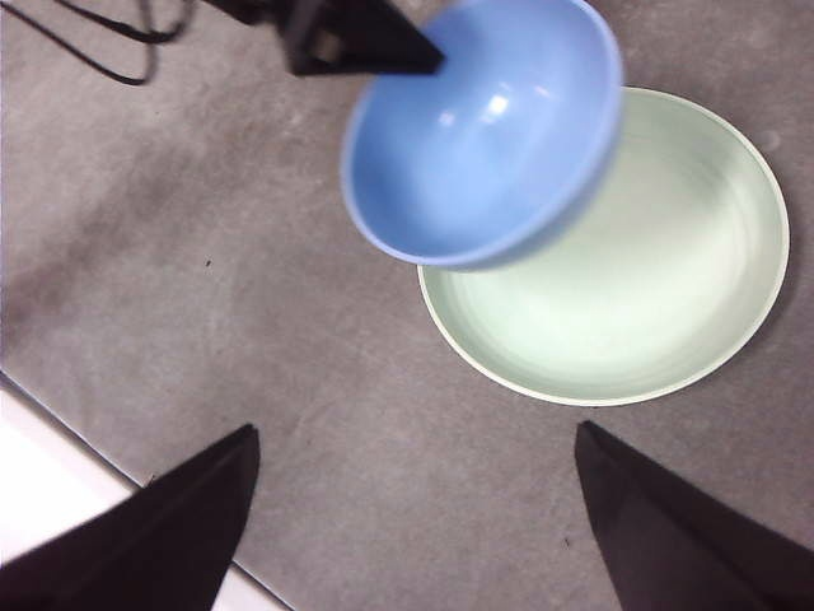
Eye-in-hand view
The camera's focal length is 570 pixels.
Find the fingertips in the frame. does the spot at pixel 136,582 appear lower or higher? lower
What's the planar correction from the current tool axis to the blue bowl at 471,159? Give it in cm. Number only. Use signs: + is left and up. -2.8, 3.3
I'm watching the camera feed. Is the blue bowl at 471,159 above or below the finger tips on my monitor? above
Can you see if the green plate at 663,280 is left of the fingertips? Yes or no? no
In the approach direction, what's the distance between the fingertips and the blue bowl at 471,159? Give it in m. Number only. 0.210
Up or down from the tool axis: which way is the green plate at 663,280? down
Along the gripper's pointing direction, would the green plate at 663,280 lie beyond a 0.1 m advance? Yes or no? yes
